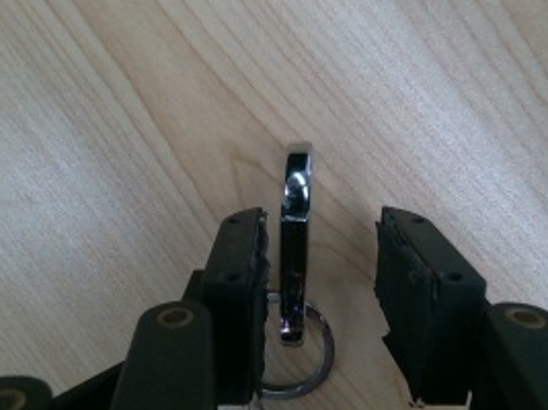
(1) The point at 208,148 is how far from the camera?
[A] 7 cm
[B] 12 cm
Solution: B
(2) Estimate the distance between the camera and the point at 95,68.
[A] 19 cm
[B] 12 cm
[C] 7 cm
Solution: B
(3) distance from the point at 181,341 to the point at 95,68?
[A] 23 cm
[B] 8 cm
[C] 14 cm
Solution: B
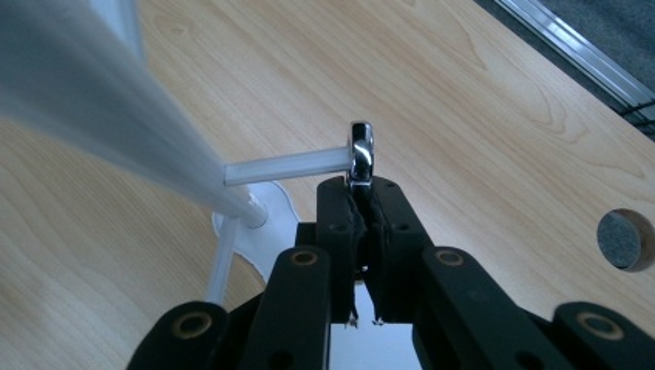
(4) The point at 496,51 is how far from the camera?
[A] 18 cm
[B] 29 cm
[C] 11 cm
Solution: B
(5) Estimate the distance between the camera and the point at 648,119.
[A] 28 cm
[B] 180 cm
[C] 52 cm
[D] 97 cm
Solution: D
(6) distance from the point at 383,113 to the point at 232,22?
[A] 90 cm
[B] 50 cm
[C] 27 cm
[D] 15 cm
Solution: D
